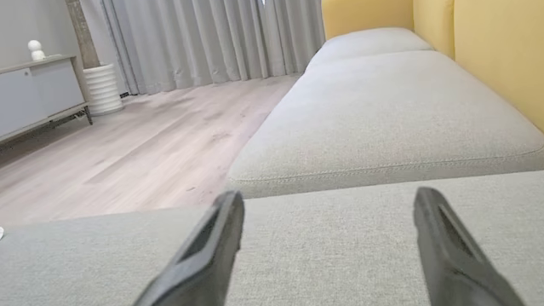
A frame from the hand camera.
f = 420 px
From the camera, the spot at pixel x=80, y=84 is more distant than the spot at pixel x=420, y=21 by 3 ft.
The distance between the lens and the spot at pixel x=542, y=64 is 2 ft.
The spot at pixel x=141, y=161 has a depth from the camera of 7 ft.
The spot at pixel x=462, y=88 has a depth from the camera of 3 ft.
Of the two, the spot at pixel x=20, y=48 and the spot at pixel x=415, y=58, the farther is the spot at pixel x=20, y=48.
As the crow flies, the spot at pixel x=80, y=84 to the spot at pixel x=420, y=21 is 8 ft.
